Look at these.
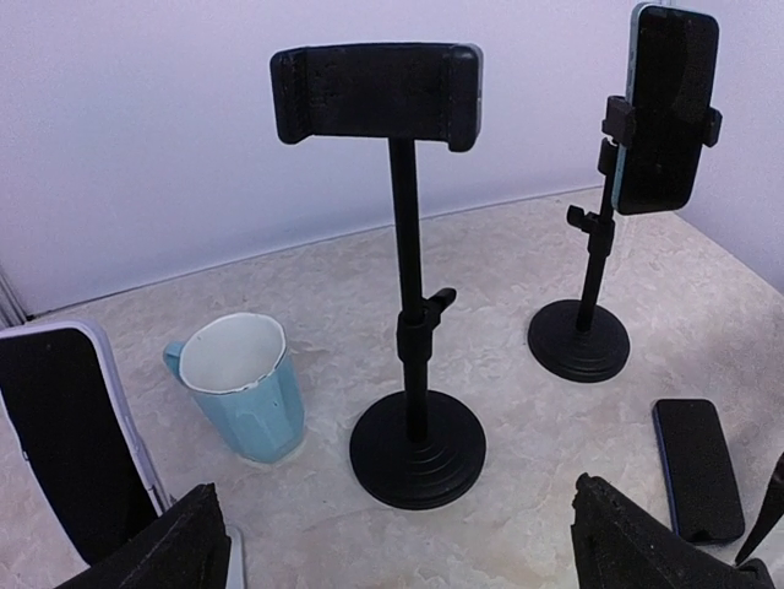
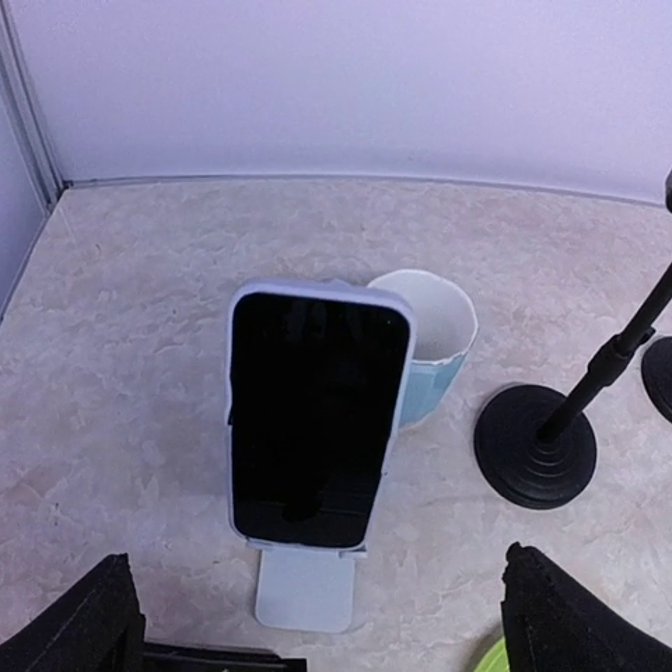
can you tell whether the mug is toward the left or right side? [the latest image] right
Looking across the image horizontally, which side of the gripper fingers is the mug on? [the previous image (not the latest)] left
